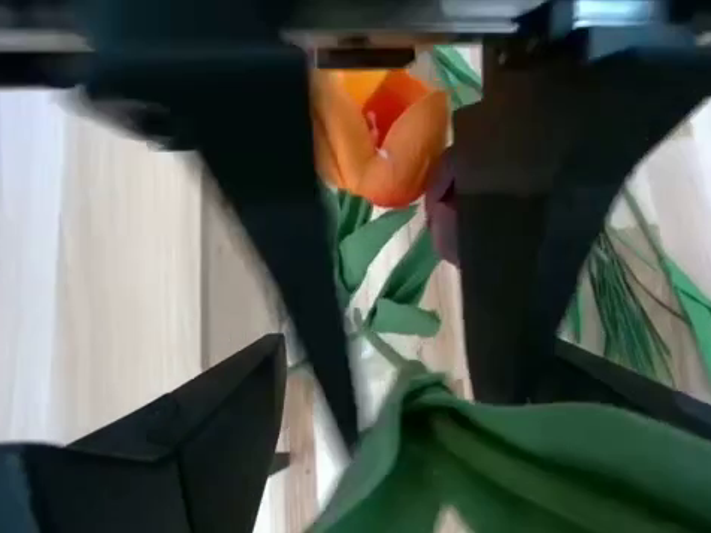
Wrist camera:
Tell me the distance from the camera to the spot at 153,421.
approx. 66 millimeters
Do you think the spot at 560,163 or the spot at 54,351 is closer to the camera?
the spot at 560,163
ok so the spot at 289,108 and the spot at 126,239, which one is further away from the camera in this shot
the spot at 126,239
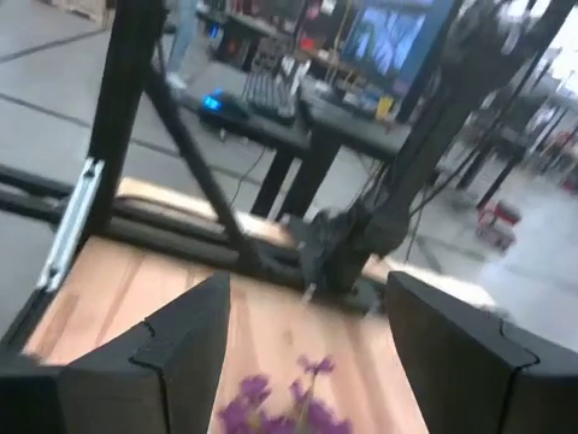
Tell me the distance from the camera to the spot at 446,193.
approx. 4748 millimeters
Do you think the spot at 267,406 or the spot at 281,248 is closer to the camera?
the spot at 267,406
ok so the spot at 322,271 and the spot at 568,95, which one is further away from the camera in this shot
the spot at 568,95
